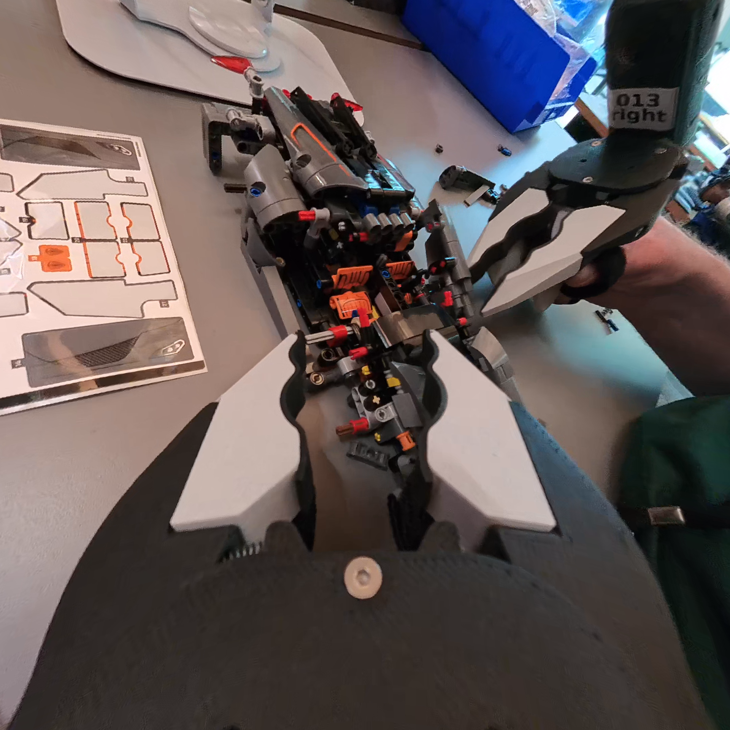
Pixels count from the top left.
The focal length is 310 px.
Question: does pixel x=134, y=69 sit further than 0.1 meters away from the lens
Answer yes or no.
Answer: Yes

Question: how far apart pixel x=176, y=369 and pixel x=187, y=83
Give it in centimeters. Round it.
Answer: Somewhere around 22 centimeters.

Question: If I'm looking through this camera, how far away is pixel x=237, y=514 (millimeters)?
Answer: 62 millimeters, roughly.

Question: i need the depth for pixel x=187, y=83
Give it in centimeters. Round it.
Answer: About 22 centimeters from the camera.

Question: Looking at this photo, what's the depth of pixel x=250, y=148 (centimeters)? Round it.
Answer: Depth: 19 centimeters.

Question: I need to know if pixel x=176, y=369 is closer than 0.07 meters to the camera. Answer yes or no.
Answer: No

